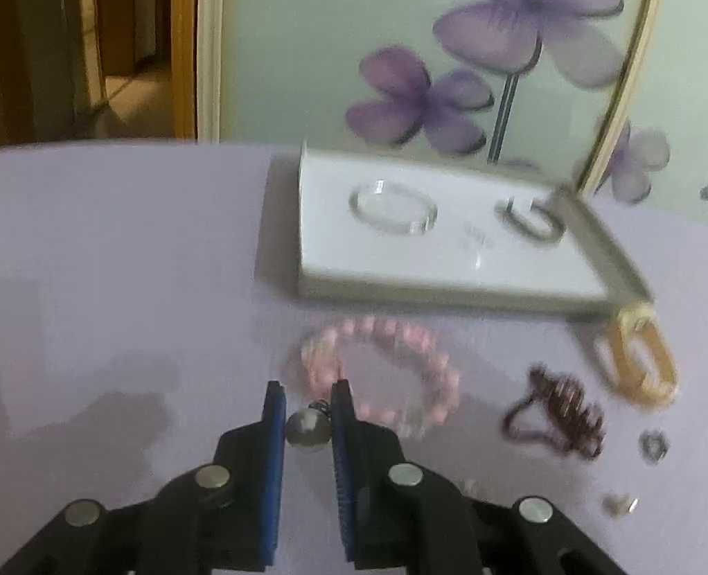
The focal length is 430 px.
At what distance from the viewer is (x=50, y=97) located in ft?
5.01

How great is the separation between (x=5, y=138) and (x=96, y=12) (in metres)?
1.39

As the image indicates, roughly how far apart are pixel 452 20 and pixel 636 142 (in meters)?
0.58

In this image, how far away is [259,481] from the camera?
8.0cm

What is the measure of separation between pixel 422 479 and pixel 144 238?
27.8 cm

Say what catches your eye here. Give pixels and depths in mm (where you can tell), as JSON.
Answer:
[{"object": "open silver cuff", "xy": [532, 217], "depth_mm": 405}, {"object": "white tray", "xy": [324, 269]}, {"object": "grey pearl pendant", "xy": [308, 428], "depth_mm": 119}, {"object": "tiny stud", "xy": [620, 506], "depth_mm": 189}, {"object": "cream yellow bangle", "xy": [639, 366]}, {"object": "pink bead bracelet", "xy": [383, 373]}]

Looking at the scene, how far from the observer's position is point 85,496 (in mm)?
152

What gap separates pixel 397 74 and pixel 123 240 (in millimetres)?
587

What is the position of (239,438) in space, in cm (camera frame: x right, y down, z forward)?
(-2.7, 3.7, 9.6)

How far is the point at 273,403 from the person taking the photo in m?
0.12

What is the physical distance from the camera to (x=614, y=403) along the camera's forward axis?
250mm

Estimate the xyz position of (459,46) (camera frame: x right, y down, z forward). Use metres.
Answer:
(0.198, -0.426, 0.654)

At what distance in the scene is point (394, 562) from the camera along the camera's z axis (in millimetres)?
67

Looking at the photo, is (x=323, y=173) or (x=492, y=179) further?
(x=492, y=179)

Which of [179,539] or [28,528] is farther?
[28,528]

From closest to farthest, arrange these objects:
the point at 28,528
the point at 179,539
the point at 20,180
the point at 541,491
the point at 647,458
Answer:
1. the point at 179,539
2. the point at 28,528
3. the point at 541,491
4. the point at 647,458
5. the point at 20,180

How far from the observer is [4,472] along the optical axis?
144mm

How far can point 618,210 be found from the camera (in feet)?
1.60
